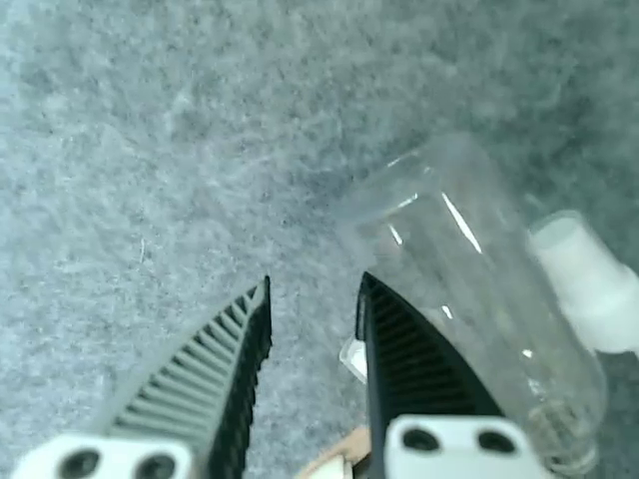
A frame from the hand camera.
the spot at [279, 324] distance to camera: 0.161 m
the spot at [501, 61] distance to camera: 0.132 m
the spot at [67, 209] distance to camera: 0.155 m
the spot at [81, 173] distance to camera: 0.151 m
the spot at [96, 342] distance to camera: 0.168 m
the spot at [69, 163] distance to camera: 0.150 m
